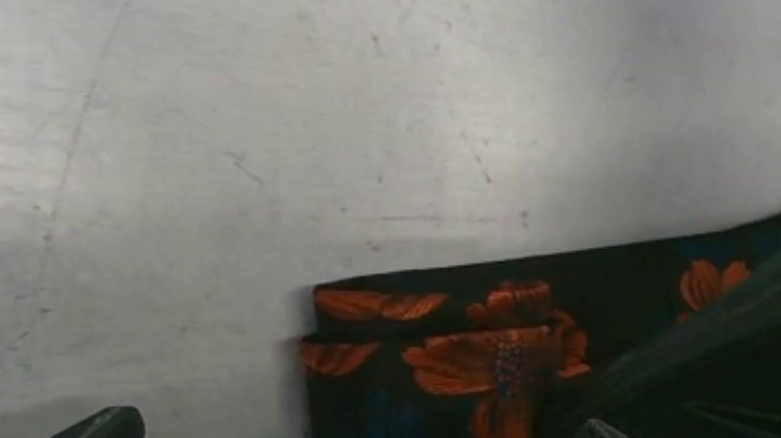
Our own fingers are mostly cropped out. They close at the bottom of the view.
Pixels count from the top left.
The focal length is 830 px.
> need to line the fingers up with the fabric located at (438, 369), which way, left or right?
Right.
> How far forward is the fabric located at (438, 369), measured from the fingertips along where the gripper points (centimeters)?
2.9 cm.
